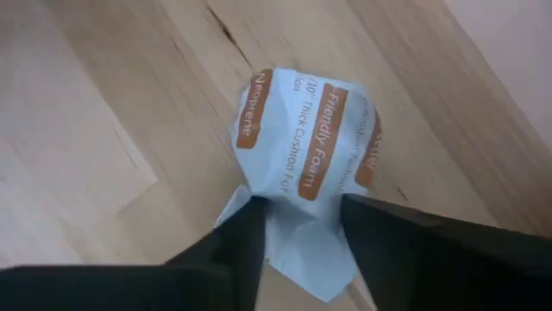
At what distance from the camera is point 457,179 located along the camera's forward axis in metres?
0.096

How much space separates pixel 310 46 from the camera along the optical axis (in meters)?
0.098

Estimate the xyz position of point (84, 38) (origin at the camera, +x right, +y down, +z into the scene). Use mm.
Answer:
(-75, -46, 107)

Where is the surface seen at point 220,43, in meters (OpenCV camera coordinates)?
(-0.021, -0.041, 0.101)

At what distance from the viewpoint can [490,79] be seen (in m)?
0.092

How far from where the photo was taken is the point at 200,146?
4.14 inches

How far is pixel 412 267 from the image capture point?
6.4cm

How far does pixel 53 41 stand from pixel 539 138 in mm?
181

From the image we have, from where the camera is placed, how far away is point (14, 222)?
0.117 meters

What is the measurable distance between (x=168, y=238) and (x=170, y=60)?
0.068 metres

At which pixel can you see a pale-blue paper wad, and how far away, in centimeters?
[302,147], 9.2 centimeters

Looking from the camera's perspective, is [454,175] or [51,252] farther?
[51,252]

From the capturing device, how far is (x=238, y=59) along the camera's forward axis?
0.101 metres

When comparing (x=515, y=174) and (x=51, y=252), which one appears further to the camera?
(x=51, y=252)

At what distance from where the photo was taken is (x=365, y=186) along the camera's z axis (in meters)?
0.096

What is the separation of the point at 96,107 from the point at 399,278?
0.395 feet

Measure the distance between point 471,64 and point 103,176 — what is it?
5.57 inches
